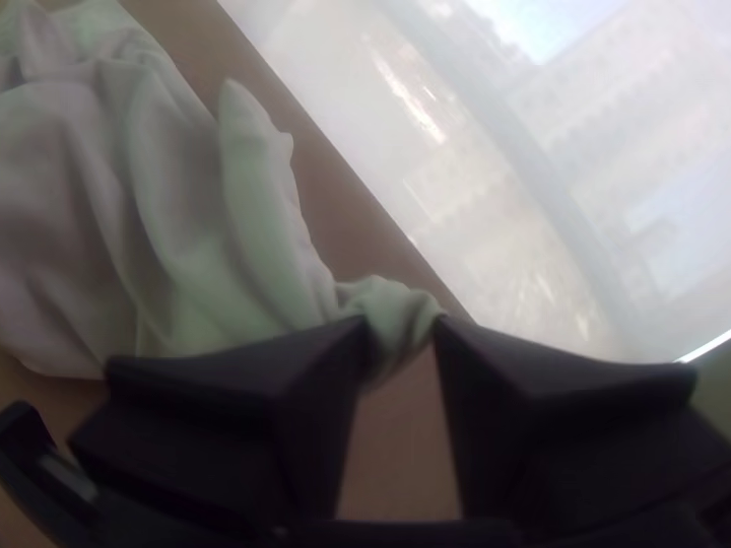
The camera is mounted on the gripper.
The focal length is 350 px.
- How far apart are the spot at [523, 210] and the spot at [369, 415] in real space, point to point?
- Approx. 47.8 cm.
- distance from camera to the spot at [612, 177]?
- Approx. 48.1 cm.
- Estimate the camera's range to the spot at [577, 160].
- Approx. 50.4 cm.
- Would you say the spot at [574, 170] sits under 38 cm away from the camera?
- No.
- What's the distance to the spot at [523, 210] from the camera position?
- Approx. 59.7 cm.
